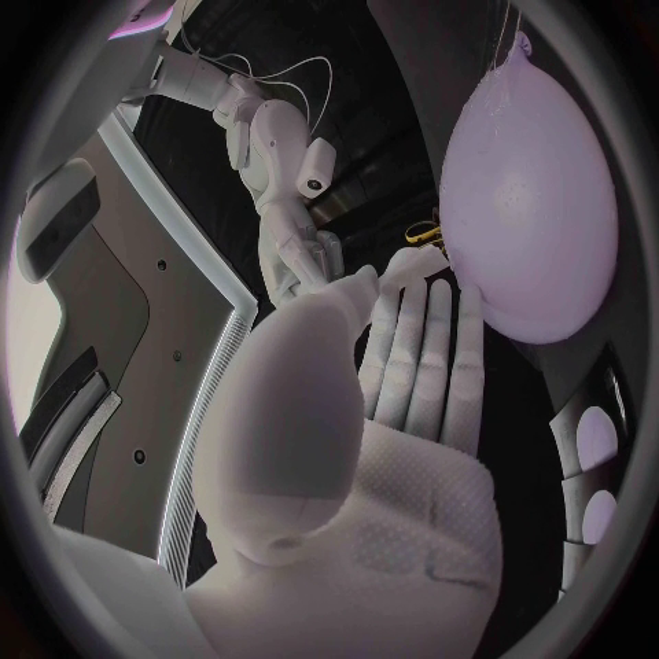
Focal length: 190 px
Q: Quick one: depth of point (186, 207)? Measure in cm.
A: 104.1
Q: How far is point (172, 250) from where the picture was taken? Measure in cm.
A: 100.8
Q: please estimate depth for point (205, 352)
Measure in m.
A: 1.184
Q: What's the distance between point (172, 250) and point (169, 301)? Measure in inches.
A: 12.1
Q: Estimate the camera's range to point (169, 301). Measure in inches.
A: 39.0
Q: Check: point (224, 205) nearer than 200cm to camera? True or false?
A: True.
